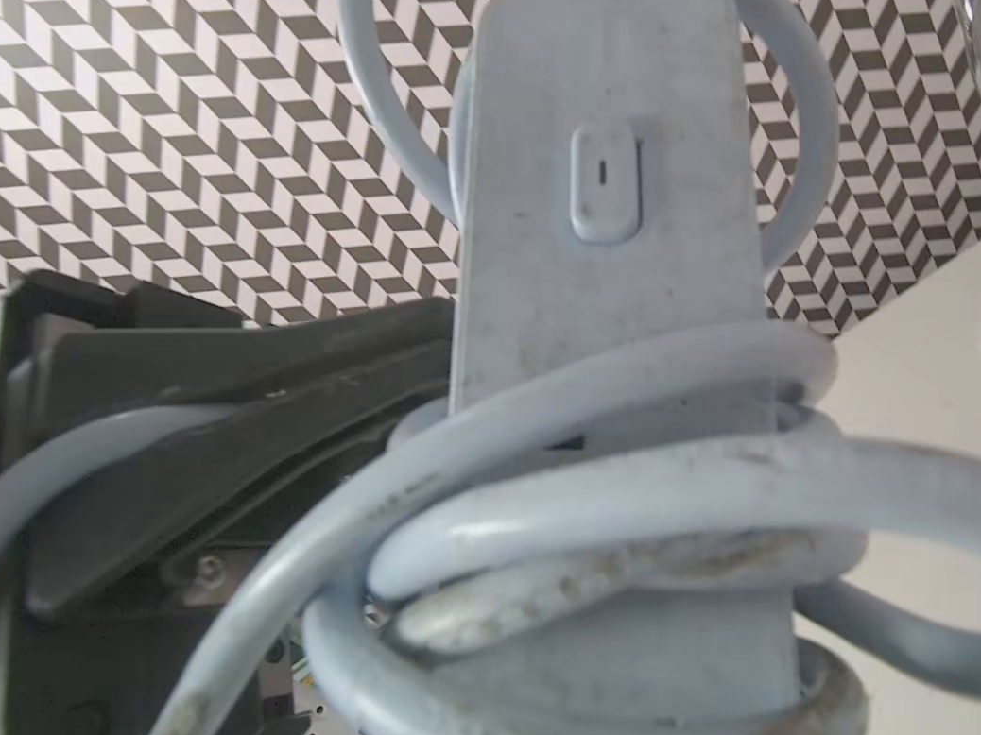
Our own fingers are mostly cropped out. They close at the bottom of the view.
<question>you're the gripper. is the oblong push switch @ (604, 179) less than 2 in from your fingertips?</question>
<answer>nope</answer>
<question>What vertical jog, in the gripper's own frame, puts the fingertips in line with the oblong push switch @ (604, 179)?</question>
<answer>2.8 in up</answer>
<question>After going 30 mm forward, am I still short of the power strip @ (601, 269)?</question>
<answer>nope</answer>
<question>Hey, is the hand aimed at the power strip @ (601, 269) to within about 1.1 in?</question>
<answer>nope</answer>
